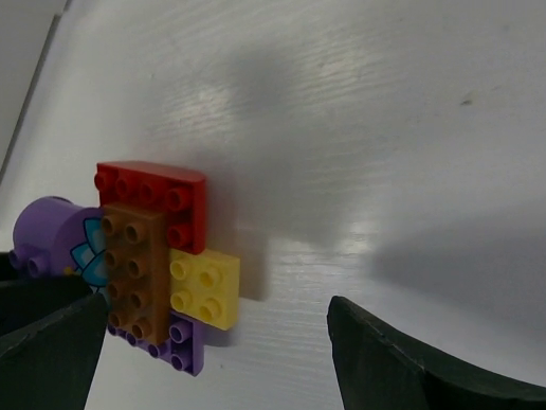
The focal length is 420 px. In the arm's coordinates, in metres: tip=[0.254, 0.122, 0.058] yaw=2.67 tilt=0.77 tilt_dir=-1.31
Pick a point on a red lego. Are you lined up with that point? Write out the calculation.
Red lego: at (160, 188)
Going straight down, the gripper lands at: (275, 265)
Offset right in the picture ≈ -0.038 m
Offset up in the picture ≈ 0.035 m
Picture right, in the arm's axes = (cos(yaw), sin(yaw)) = (cos(2.67), sin(2.67)) = (-0.891, 0.454)
Picture up, in the arm's axes = (-sin(yaw), cos(yaw)) = (-0.454, -0.891)
Move = offset right × picture right + offset up × picture up = -0.038 × (-0.891, 0.454) + 0.035 × (-0.454, -0.891) = (0.018, -0.048) m
New position = tip + move = (0.254, 0.122) + (0.018, -0.048) = (0.272, 0.074) m
Distance to move = √(0.018² + (-0.048)²) = 0.051 m
Lined up (within 0.02 m)? 0.051 ≥ 0.02, so no
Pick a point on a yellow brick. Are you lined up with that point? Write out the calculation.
Yellow brick: at (204, 280)
Going straight down, the gripper lands at: (275, 265)
Offset right in the picture ≈ -0.020 m
Offset up in the picture ≈ -0.002 m
Picture right, in the arm's axes = (cos(yaw), sin(yaw)) = (cos(2.67), sin(2.67)) = (-0.891, 0.454)
Picture up, in the arm's axes = (-sin(yaw), cos(yaw)) = (-0.454, -0.891)
Move = offset right × picture right + offset up × picture up = -0.020 × (-0.891, 0.454) + (-0.002) × (-0.454, -0.891) = (0.019, -0.007) m
New position = tip + move = (0.254, 0.122) + (0.019, -0.007) = (0.273, 0.115) m
Distance to move = √(0.019² + (-0.007)²) = 0.02025 m
Lined up (within 0.02 m)? 0.02025 ≥ 0.02, so no
